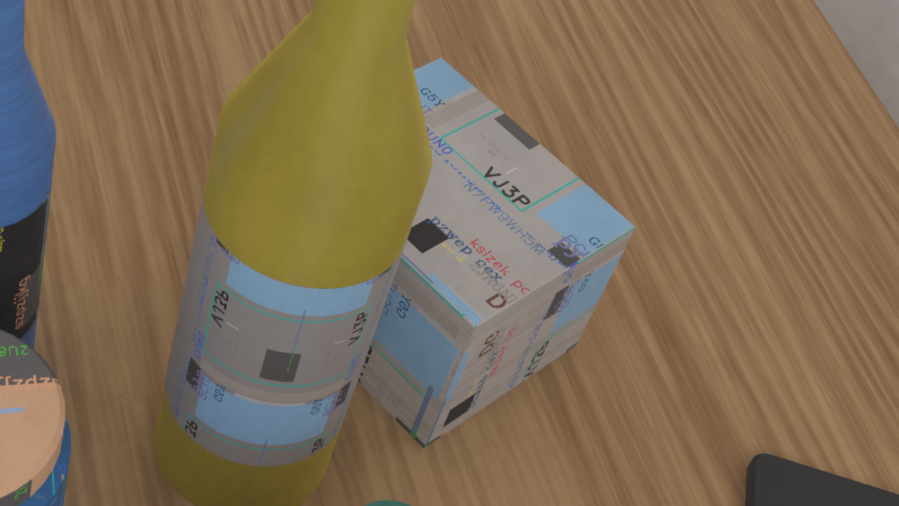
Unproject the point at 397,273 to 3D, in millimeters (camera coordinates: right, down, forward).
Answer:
(-22, 9, 656)

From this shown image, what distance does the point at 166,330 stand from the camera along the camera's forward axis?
70.3 centimetres

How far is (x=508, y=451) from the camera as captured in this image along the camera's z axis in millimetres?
708

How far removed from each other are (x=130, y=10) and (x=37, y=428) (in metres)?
0.385

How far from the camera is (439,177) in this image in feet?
2.258

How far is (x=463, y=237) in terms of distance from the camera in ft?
2.188

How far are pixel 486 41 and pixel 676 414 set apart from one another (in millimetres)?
271

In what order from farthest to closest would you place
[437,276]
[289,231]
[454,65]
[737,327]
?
1. [454,65]
2. [737,327]
3. [437,276]
4. [289,231]

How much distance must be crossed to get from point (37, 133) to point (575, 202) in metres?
0.252

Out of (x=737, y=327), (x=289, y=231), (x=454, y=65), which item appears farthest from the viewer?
(x=454, y=65)

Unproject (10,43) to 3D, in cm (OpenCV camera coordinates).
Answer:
(-15.0, -7.1, 52.7)

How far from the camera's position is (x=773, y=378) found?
783 mm

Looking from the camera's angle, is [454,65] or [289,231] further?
[454,65]

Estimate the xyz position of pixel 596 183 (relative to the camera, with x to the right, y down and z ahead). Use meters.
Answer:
(0.081, -0.038, 0.849)

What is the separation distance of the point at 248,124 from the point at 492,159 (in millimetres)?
208

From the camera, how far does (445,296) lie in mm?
641

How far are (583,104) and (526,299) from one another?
0.857 feet

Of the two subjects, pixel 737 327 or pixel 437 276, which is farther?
pixel 737 327

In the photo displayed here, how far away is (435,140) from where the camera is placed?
2.311ft

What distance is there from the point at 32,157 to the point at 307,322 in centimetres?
11.6

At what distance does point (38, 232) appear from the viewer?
59.3cm

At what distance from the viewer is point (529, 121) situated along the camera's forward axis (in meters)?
0.869

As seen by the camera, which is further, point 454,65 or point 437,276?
point 454,65
